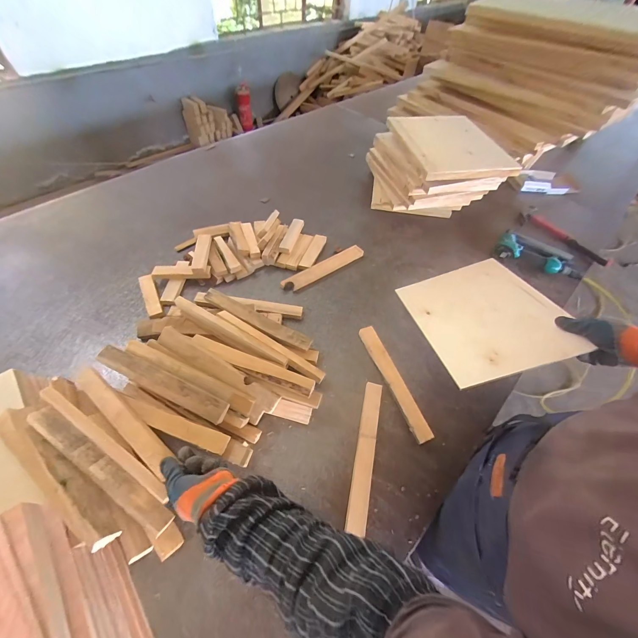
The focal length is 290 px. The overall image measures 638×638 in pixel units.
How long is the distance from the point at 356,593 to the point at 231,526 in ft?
0.62

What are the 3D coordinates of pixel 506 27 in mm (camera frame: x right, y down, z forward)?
(722, -1124, 1135)

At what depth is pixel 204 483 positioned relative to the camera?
43.5cm

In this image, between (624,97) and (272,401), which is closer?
(272,401)

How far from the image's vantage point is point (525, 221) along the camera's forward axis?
3.541 ft

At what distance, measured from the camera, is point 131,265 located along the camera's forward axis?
0.88 metres

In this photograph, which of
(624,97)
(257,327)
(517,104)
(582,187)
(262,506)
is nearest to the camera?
(262,506)

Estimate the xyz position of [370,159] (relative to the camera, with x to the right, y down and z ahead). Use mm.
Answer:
(199, -611, 1128)

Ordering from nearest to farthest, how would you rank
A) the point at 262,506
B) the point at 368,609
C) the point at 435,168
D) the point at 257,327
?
the point at 368,609 < the point at 262,506 < the point at 257,327 < the point at 435,168

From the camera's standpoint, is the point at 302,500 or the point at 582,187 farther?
the point at 582,187

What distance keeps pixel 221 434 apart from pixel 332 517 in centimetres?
25.2

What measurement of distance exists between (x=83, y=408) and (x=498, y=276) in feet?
3.30

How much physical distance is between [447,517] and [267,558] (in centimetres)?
36.7

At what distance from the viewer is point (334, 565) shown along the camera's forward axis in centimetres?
30.5

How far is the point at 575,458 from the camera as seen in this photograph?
30.2 centimetres

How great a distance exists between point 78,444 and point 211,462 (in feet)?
0.72

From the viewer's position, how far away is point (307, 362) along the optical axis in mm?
677

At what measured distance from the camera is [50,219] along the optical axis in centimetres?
101.1

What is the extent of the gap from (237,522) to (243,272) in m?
0.63

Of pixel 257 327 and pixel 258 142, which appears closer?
pixel 257 327

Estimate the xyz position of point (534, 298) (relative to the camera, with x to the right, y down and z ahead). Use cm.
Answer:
(51.5, -4.8, 70.4)

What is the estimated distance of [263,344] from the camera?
654 millimetres

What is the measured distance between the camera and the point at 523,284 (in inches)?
29.56
